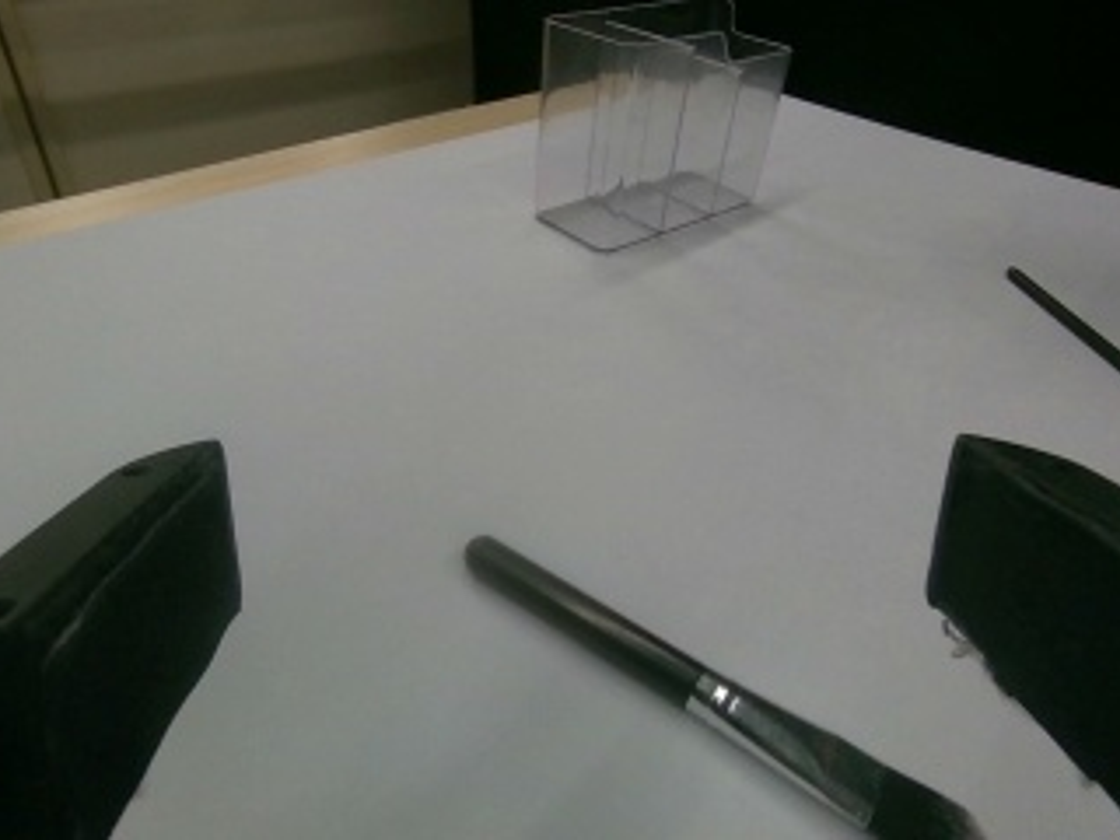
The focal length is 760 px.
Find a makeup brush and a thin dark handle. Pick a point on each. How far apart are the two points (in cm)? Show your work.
Makeup brush: pixel (887, 803), depth ≈ 16.9 cm
Thin dark handle: pixel (519, 579), depth ≈ 21.1 cm
Offset in the image plane ≈ 9.2 cm
Depth offset = 21.1 − 16.9 = 4.2 cm
Straight-line distance = √(offset in the image plane² + depth offset²) = √(9.2² + 4.2²) = 10.1 cm
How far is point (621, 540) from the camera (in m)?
0.24
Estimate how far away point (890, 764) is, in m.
0.18
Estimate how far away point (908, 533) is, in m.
0.25
